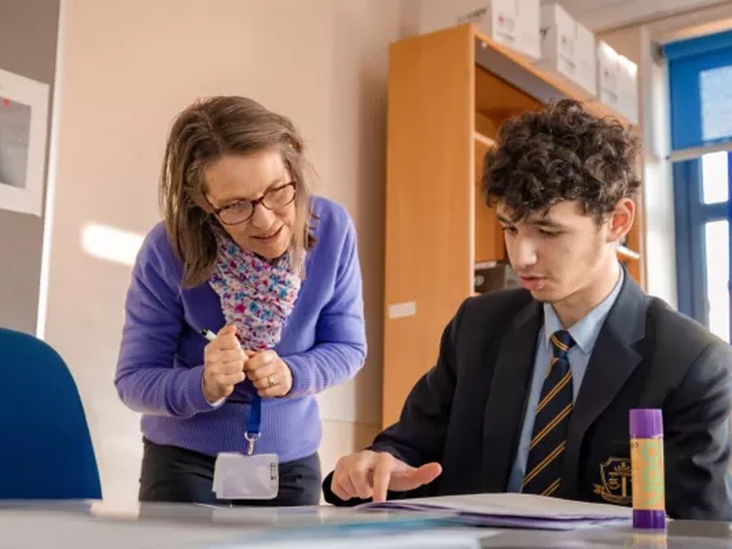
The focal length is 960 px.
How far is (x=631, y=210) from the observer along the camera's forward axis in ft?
4.69

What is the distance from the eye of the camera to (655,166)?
12.8 ft

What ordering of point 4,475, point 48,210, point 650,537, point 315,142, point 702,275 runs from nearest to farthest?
1. point 650,537
2. point 4,475
3. point 48,210
4. point 315,142
5. point 702,275

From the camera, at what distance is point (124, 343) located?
161cm

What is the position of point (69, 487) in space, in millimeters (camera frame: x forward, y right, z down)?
(1398, -435, 313)

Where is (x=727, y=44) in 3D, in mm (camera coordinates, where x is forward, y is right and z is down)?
(3824, 1442, -918)

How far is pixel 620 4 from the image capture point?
151 inches

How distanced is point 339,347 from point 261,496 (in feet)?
1.09

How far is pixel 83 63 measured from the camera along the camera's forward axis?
2309 millimetres

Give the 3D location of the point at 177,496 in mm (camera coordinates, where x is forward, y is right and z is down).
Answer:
(1520, -299, 353)

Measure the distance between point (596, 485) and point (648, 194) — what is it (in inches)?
113

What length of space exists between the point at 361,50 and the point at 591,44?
0.87 metres

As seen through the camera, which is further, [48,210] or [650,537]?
[48,210]

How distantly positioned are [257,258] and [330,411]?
1402 millimetres

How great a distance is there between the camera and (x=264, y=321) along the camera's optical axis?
62.9 inches

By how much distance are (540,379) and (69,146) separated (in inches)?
54.5

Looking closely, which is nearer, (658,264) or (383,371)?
(383,371)

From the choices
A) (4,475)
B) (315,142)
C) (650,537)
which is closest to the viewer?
(650,537)

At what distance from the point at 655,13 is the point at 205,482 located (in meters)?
2.97

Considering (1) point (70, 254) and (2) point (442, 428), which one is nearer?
(2) point (442, 428)

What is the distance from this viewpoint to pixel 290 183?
1578 mm

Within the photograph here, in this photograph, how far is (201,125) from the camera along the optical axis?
1.57 meters

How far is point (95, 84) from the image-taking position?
2.33 meters
